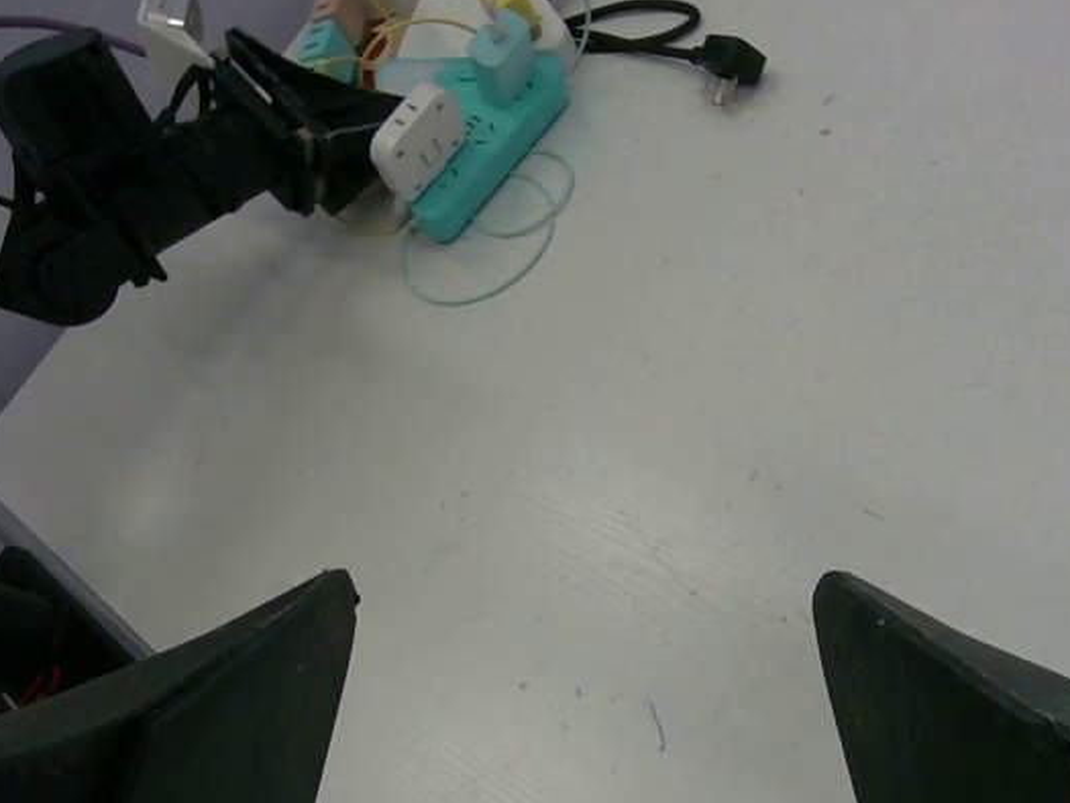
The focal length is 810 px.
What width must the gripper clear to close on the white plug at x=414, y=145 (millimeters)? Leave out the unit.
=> 44
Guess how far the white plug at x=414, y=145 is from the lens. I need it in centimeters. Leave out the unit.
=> 52.2
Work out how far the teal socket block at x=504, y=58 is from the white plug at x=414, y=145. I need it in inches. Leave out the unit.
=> 3.4
